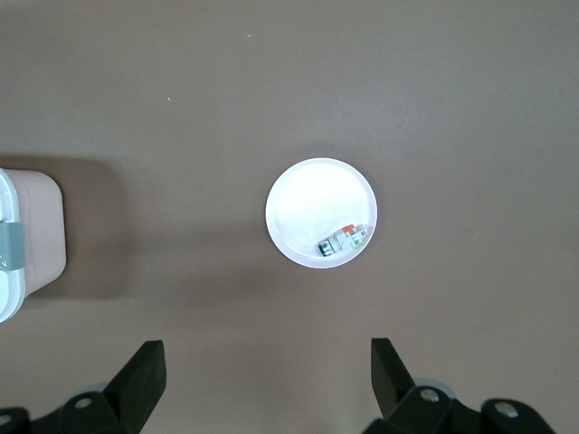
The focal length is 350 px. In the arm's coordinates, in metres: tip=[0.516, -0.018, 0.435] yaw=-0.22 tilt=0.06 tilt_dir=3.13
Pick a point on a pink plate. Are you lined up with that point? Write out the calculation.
Pink plate: at (298, 218)
Spot straight below the gripper: (298, 221)
Offset right in the image ≈ 0.001 m
Offset up in the image ≈ 0.005 m
Image right, in the arm's axes = (cos(yaw), sin(yaw)) = (cos(-0.22), sin(-0.22)) = (0.976, -0.218)
Image up, in the arm's axes = (-sin(yaw), cos(yaw)) = (0.218, 0.976)
Move = offset right × image right + offset up × image up = 0.001 × (0.976, -0.218) + 0.005 × (0.218, 0.976) = (0.002, 0.005) m
Goal = tip + move = (0.516, -0.018) + (0.002, 0.005) = (0.518, -0.013) m
Length of the move = √(0.002² + 0.005²) = 0.005 m
Lined up (within 0.02 m)? 0.005 < 0.02, so yes
